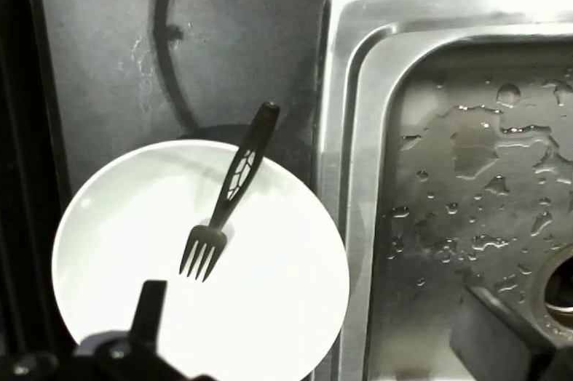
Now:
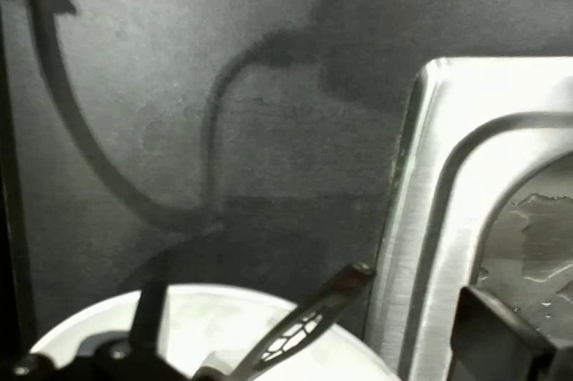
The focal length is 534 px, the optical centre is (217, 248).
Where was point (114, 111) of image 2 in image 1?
[120, 47]
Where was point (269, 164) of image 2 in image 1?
[229, 76]
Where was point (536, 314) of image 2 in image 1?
[470, 207]
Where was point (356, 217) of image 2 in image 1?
[295, 110]
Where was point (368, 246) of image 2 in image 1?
[305, 130]
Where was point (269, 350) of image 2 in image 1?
[230, 188]
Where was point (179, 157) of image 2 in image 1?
[167, 76]
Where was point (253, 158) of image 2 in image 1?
[218, 73]
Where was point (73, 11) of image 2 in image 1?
out of view
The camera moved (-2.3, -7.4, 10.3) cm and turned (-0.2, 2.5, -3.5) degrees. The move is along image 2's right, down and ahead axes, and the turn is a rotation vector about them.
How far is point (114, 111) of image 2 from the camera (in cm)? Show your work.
Match in image 1: (120, 47)
Lens distortion: small
Corrected for the turn = (120, 47) rotated by (0.2, -2.5, 3.5) degrees = (108, 37)
Disparity in y = 37 - 111 = -74 px
Pixels from centre = 37 - 248 = -211 px
Depth = (focal length * move down - pixels from centre * move ahead) / disparity = (534 * (-7.4) - (-211) * 10.3) / (-74) = (-3951.6 - (-2173.3)) / (-74) = -1778.3 / (-74) = 24.0 cm
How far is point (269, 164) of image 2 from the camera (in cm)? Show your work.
Match in image 1: (229, 76)
Lens distortion: small
Corrected for the turn = (229, 76) rotated by (0.2, -2.5, 3.5) degrees = (216, 74)
Disparity in y = 74 - 164 = -90 px
Pixels from centre = 74 - 248 = -174 px
Depth = (focal length * move down - pixels from centre * move ahead) / disparity = (534 * (-7.4) - (-174) * 10.3) / (-90) = (-3951.6 - (-1792.2)) / (-90) = -2159.4 / (-90) = 24.0 cm
